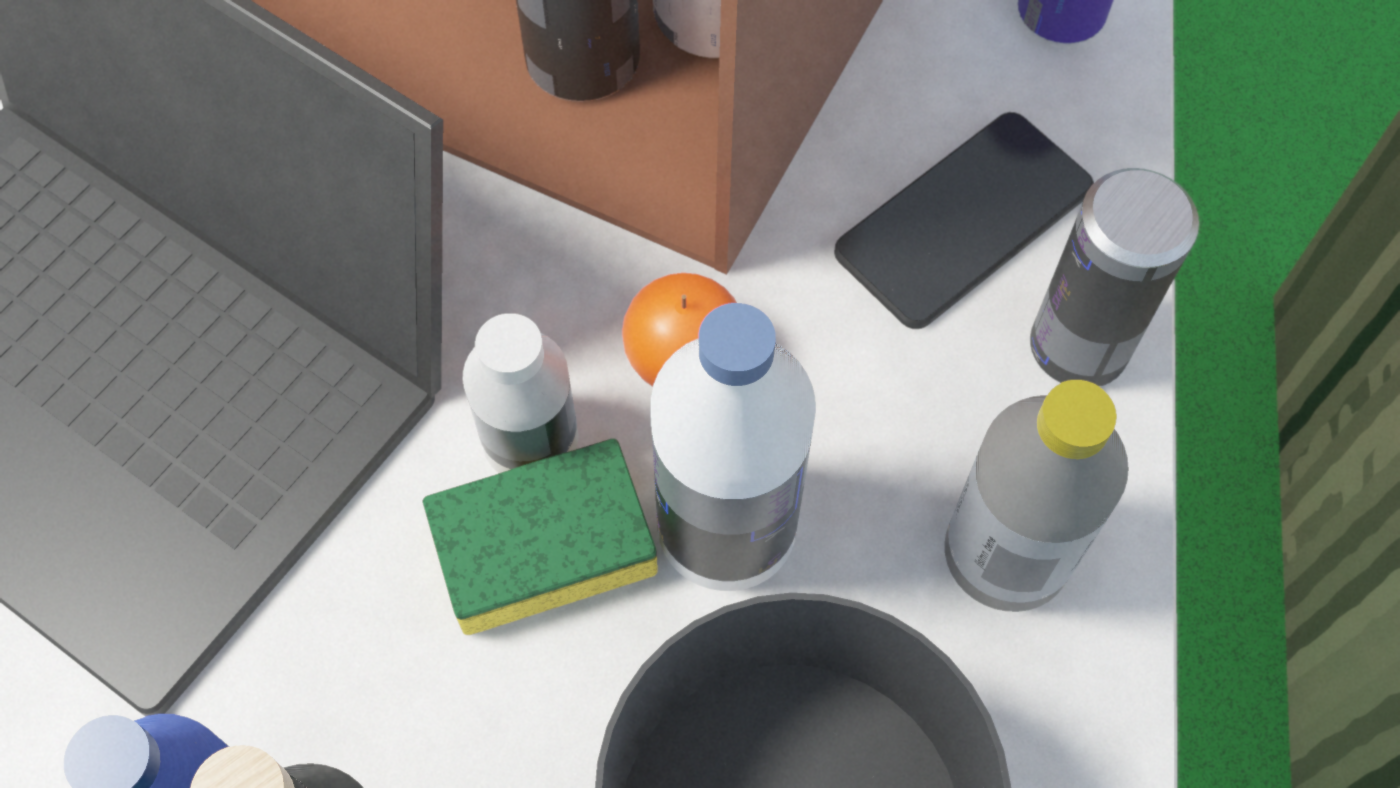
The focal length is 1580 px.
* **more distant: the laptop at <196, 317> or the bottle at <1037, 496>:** laptop
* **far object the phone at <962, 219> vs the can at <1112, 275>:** phone
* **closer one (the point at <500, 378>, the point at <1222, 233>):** point at <500, 378>
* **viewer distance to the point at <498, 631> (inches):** 30
